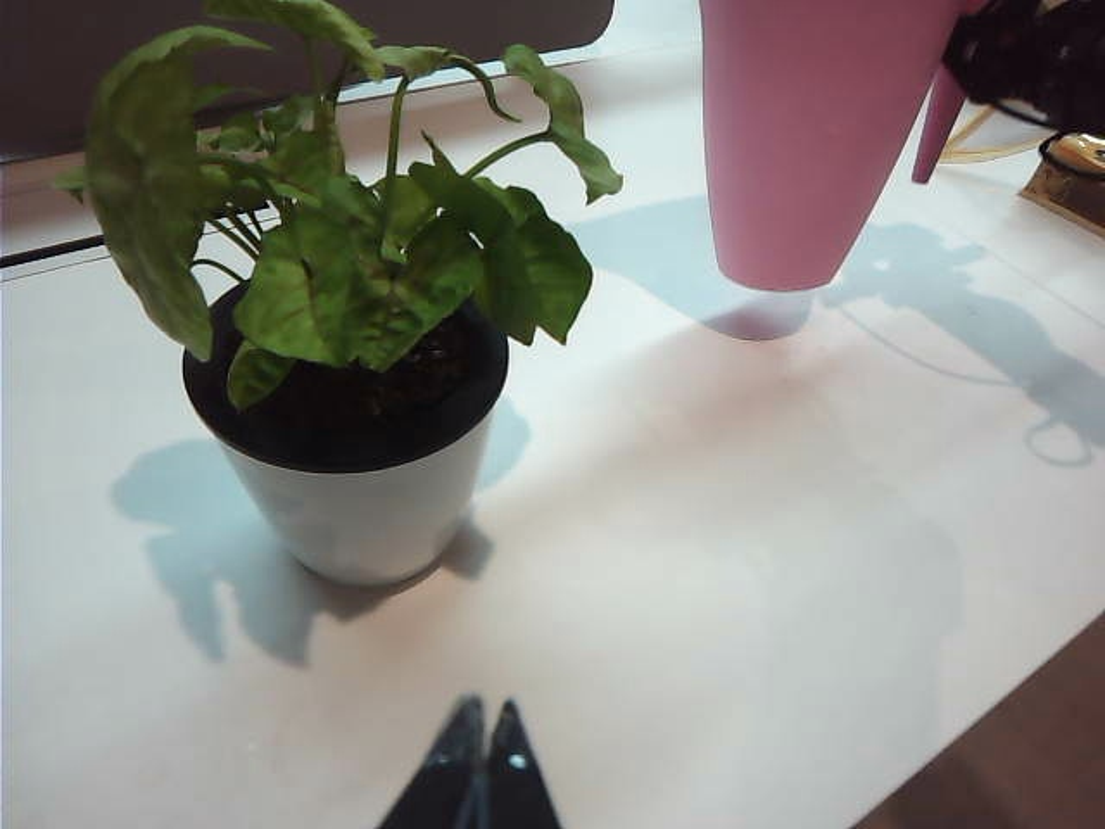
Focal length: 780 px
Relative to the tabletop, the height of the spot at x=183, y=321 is 21.6 centimeters.
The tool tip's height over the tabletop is 26.5 centimeters.
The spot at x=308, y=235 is 21.3 centimeters above the tabletop.
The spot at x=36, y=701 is 0.0 centimeters above the tabletop.
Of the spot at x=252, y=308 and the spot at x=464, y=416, the spot at x=464, y=416 is lower.
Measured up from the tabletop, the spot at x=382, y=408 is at 12.3 centimeters.
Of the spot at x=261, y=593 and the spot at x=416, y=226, the spot at x=416, y=226 is higher.
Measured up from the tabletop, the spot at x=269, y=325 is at 20.9 centimeters.
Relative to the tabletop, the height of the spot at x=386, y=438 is 12.4 centimeters.
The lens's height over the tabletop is 36.1 centimeters.
